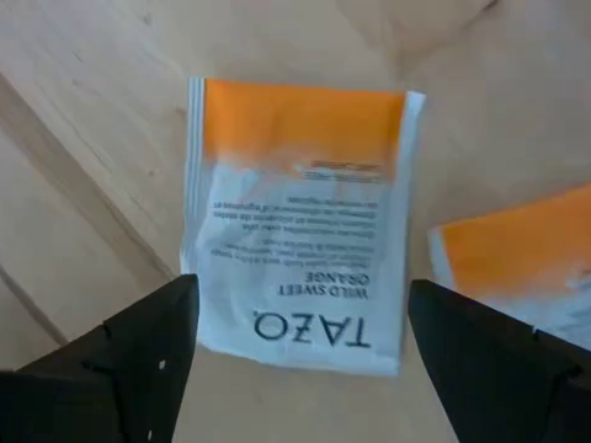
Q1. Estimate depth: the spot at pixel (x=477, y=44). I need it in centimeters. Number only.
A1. 11.4

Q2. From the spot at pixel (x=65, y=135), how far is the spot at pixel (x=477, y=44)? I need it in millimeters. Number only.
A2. 124

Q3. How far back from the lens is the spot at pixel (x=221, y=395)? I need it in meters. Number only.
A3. 0.127

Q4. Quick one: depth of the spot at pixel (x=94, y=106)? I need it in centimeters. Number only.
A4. 11.8

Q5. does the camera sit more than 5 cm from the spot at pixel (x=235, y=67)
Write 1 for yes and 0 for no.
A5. 1

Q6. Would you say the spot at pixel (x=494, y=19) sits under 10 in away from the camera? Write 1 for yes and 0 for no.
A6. 1

